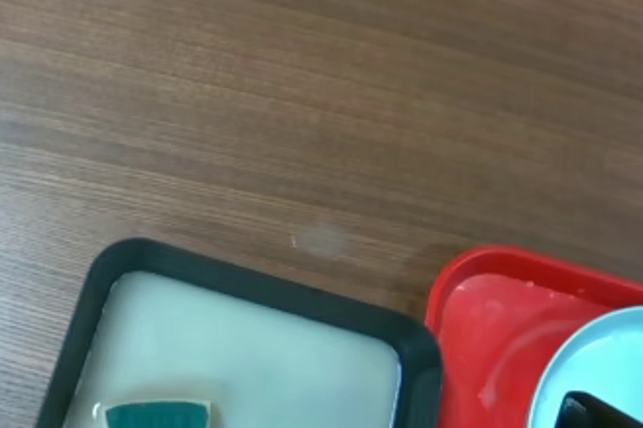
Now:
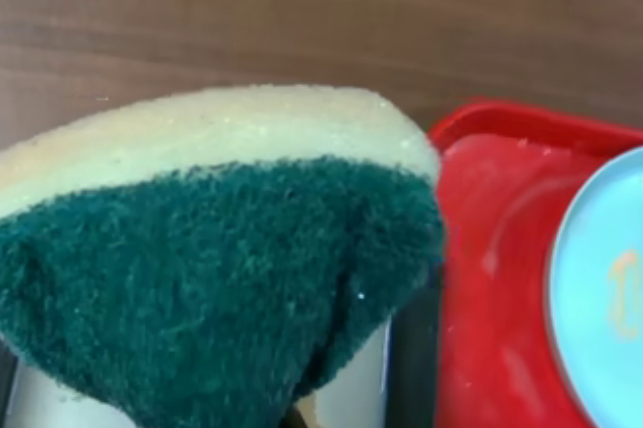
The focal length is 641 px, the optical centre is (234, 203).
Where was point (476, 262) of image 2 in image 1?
[475, 393]
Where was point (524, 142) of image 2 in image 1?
[530, 284]
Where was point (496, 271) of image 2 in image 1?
[493, 405]
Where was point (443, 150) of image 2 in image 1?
[453, 286]
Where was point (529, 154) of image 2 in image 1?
[536, 296]
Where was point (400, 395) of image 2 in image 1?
out of view
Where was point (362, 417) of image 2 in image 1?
out of view
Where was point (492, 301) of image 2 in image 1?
out of view
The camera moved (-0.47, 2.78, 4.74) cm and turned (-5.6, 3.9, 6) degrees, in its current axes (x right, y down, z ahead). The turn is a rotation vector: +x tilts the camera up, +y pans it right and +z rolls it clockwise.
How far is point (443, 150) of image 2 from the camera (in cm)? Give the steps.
In image 1: (453, 286)
Lens distortion: small
With the camera's turn undone = (453, 286) rotated by (5.6, -3.9, -6) degrees = (408, 202)
Disparity in y = 202 - 150 = 52 px
Pixels from centre = 202 - 203 = -1 px
Depth = (focal length · move down - pixels from centre · move ahead) / disparity = (641 · 2.78 - (-1) · 4.74) / 52 = (1781.98 - (-4.74)) / 52 = 1786.72 / 52 = 34.4 cm
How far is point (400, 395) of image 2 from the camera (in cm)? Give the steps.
In image 1: out of view, so can't triangulate
Depth by eye ≈ 29.5 cm
